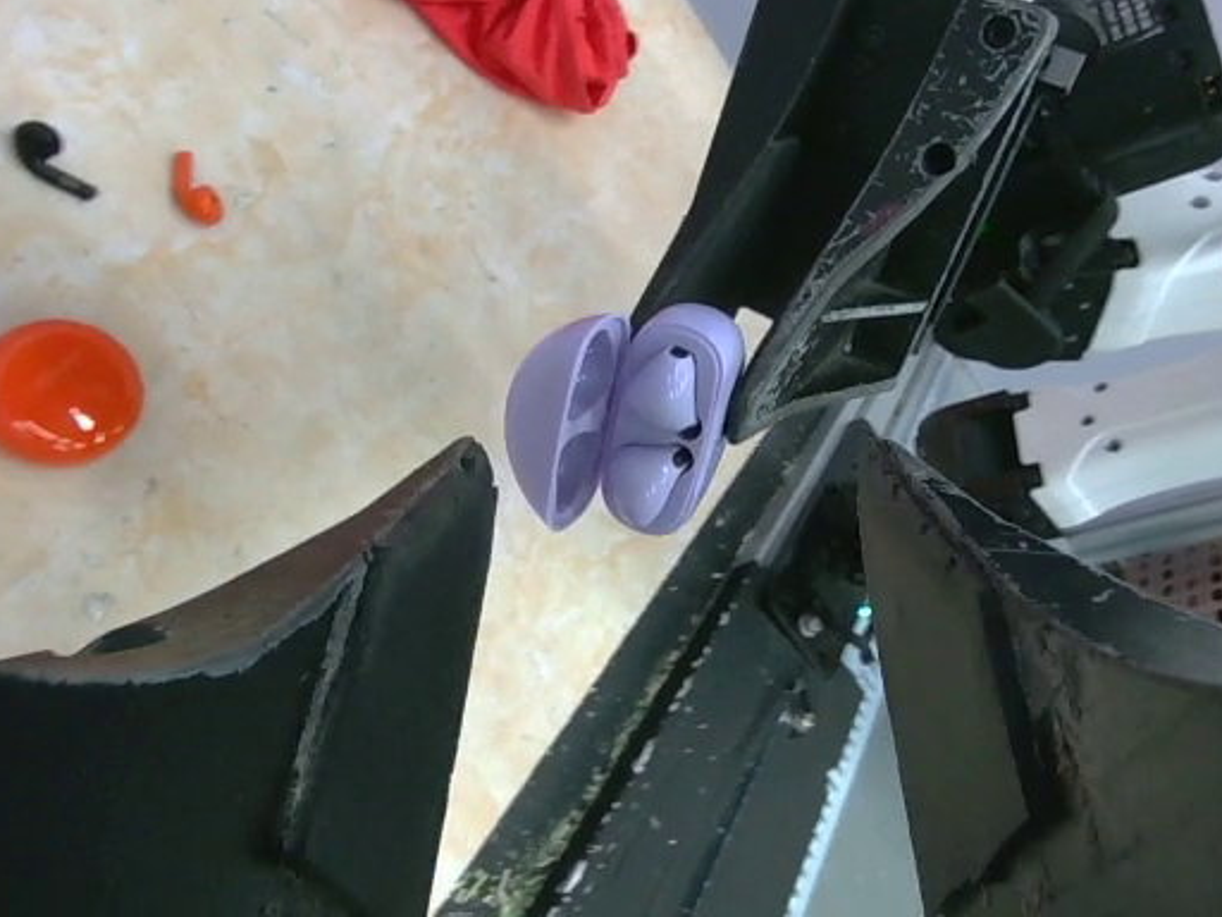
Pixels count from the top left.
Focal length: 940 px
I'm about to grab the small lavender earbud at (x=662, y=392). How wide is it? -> 0.5in
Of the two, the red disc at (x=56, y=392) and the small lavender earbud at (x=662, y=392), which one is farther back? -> the red disc
